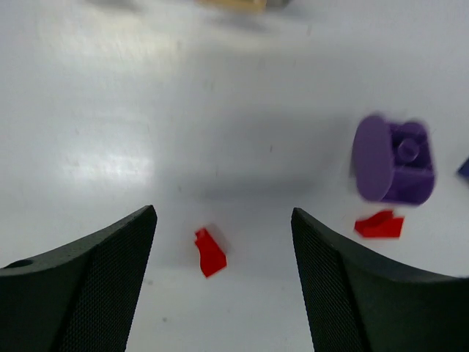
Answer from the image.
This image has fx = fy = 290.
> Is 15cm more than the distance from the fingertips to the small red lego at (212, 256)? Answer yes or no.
Yes.
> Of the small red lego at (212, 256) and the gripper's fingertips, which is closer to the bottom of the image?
The small red lego at (212, 256).
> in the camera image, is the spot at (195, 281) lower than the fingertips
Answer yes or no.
Yes.
